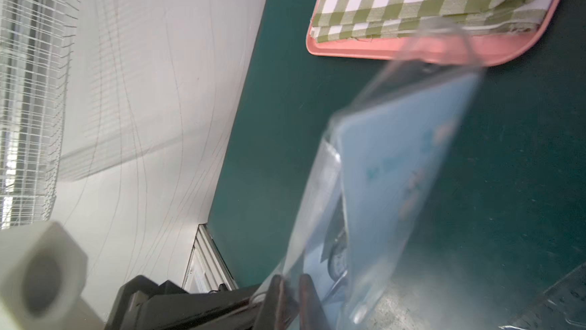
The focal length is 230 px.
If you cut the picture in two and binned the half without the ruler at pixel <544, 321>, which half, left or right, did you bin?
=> Left
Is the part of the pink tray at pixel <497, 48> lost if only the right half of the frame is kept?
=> No
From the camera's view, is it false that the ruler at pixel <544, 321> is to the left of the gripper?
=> Yes
